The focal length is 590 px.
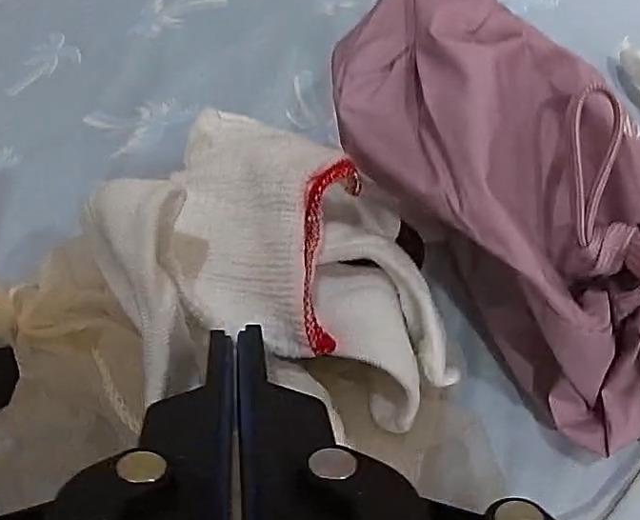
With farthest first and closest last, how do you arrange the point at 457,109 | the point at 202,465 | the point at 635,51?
the point at 635,51, the point at 457,109, the point at 202,465

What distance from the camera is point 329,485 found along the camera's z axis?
75 millimetres

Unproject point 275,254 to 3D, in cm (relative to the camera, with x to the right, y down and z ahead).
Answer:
(-0.9, -0.1, 12.4)

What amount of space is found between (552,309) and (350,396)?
0.053 meters

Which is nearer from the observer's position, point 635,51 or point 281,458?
point 281,458

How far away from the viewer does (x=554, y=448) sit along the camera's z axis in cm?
16.9

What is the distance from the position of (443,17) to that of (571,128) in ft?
0.133

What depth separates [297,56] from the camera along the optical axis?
0.874 feet

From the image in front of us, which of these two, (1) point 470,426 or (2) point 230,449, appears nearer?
(2) point 230,449

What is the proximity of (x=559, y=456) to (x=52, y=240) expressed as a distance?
0.207 meters

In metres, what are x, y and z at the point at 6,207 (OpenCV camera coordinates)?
(-0.141, -0.022, 0.239)

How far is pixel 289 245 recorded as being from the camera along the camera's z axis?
12.4cm

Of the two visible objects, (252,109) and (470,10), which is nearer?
(470,10)

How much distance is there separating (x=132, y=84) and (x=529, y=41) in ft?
0.669

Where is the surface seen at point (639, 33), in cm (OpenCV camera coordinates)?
(17.0, -11.0, 25.7)

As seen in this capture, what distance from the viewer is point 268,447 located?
0.282 feet

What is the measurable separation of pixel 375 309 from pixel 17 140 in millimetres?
219

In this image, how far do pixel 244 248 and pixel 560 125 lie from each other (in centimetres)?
7.8

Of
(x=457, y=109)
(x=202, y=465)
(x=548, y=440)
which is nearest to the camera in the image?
(x=202, y=465)

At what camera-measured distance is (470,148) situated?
0.122 m

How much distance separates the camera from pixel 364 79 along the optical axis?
14.5 cm

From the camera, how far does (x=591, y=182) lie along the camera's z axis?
0.427ft

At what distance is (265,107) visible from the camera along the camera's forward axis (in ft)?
0.824
